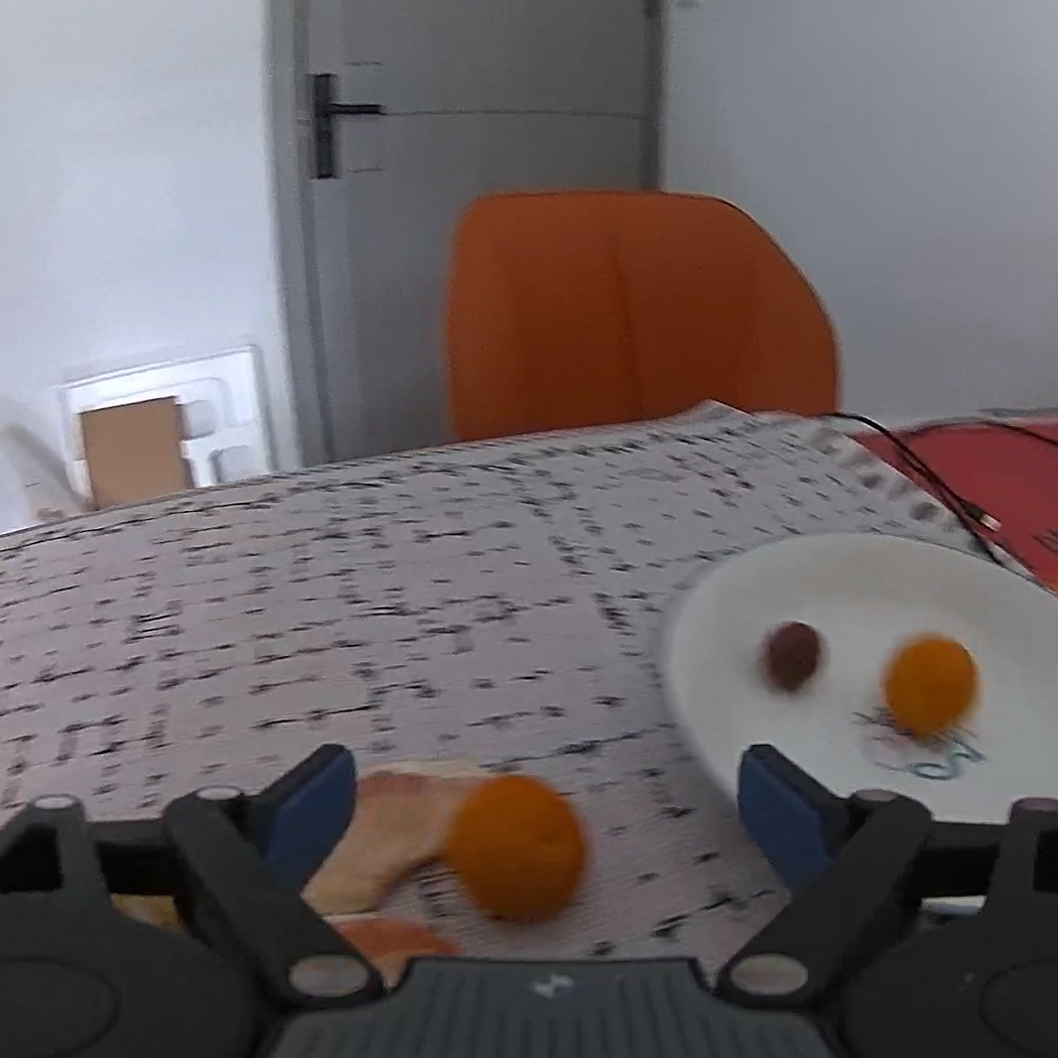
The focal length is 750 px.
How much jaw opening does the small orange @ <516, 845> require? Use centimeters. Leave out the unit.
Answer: 3.8
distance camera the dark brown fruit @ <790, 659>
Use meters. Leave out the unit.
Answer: 0.274
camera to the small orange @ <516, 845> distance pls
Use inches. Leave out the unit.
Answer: 7.6
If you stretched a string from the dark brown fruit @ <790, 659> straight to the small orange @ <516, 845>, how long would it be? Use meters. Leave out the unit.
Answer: 0.136
